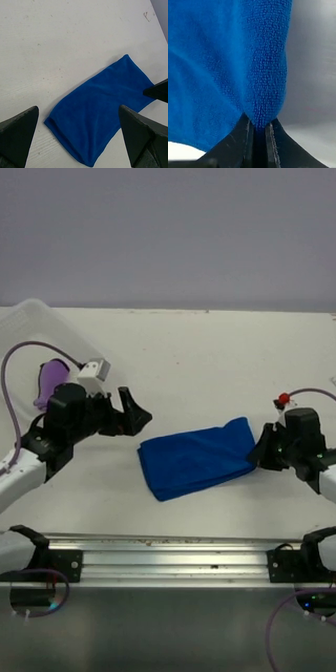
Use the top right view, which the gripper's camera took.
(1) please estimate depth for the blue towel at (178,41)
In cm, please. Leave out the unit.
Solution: 19.8
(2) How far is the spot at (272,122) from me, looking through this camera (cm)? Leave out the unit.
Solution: 12.2
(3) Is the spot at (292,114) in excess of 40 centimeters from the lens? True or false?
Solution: False
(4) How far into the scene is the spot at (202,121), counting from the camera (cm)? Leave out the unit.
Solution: 19.5
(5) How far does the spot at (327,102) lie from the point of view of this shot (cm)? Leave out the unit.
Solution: 17.5
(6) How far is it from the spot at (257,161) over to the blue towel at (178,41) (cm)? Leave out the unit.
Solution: 12.3
